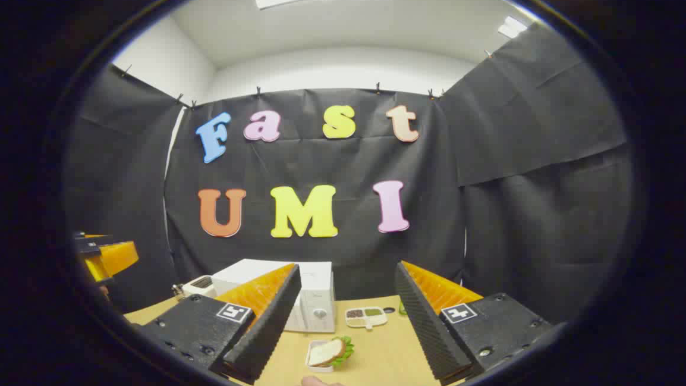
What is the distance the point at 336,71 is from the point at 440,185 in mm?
1473

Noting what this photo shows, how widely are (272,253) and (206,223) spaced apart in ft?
1.413

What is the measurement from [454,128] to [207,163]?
4.928ft

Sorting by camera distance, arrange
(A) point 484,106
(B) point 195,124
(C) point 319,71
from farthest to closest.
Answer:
(C) point 319,71 → (B) point 195,124 → (A) point 484,106

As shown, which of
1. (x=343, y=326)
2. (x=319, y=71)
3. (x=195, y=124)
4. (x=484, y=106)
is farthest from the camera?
(x=319, y=71)

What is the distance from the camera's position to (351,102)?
43.05 inches

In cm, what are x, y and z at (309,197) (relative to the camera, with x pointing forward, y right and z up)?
(100.8, -18.0, -2.9)

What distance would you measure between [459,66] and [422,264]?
2535 mm

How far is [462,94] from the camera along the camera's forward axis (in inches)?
32.69

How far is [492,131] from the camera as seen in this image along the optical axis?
0.659 metres

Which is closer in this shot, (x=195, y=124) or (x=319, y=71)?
(x=195, y=124)

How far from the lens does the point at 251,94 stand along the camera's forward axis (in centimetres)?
101.5

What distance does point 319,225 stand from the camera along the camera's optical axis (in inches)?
38.44

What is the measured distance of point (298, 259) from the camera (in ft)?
3.064

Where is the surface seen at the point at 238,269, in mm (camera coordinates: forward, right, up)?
(610, -414, -345)

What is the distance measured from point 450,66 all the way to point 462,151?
1.690 m

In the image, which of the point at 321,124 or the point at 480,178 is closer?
the point at 480,178

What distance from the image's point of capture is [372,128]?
1.066 m

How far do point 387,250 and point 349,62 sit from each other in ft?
6.244

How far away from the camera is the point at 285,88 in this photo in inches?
43.63

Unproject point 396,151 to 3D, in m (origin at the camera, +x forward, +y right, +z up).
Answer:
(1.036, 0.309, 0.270)

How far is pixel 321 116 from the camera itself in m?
1.079

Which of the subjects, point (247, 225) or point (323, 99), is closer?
point (247, 225)
